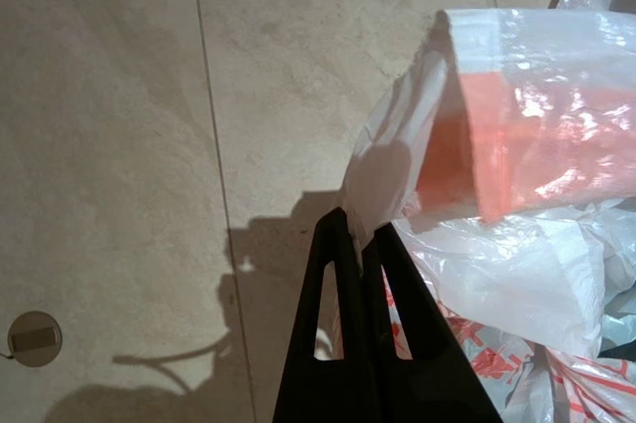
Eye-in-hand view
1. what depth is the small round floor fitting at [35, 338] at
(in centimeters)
Around 47.3 cm.
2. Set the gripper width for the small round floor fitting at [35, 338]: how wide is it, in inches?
Around 2.3 in.
